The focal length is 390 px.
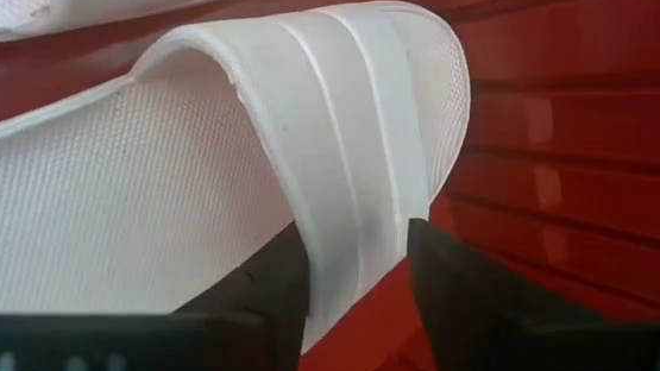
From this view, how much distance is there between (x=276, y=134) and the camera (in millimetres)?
98

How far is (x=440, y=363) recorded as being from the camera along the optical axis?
84 millimetres

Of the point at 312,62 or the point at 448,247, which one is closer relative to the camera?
the point at 448,247

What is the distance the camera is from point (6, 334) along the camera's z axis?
0.035 metres

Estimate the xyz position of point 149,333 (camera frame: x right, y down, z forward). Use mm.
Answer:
(-17, 14, 35)

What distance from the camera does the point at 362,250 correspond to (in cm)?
12.5

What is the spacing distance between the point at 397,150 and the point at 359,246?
0.037 meters

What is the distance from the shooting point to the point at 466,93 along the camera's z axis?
0.164 m

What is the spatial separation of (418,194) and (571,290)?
0.330 ft

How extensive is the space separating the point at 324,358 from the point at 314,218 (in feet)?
0.380

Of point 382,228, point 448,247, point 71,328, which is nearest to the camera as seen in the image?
point 71,328

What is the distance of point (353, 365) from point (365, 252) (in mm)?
107

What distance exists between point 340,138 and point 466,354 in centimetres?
6.7

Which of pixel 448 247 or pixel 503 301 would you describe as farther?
pixel 448 247

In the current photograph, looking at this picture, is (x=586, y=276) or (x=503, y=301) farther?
(x=586, y=276)

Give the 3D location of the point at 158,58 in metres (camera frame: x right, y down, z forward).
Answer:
(-0.049, -0.036, 0.108)

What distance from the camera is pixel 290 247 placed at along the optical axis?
8.5cm

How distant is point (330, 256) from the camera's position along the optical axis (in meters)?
0.112

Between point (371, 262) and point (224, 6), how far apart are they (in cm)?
10.2

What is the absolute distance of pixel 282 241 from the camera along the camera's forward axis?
0.089m

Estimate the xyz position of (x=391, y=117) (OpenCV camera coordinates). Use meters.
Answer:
(0.021, -0.023, 0.133)

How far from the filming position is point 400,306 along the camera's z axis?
0.714 ft

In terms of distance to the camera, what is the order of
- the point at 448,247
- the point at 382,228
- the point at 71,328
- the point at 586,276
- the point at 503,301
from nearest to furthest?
the point at 71,328
the point at 503,301
the point at 448,247
the point at 382,228
the point at 586,276
